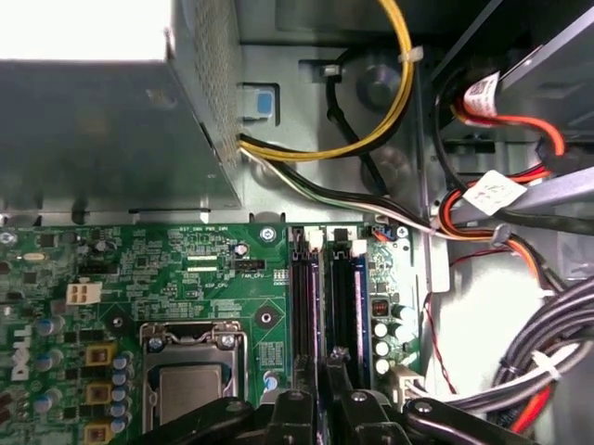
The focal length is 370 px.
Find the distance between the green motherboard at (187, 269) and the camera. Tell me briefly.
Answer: Roughly 0.192 meters.
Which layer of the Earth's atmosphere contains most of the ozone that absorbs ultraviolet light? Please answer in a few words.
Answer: The stratosphere
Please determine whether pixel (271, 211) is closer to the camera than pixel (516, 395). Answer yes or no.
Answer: no
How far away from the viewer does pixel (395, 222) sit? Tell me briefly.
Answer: The camera is 0.197 meters from pixel (395, 222).
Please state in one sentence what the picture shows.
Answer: The picture shows the inside of a desktop computer case, with a green motherboard, memory modules, a metal box at the upper left, bundles of cables, and a black gripper reaching in from the bottom.
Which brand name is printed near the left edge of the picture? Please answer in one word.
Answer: Dell
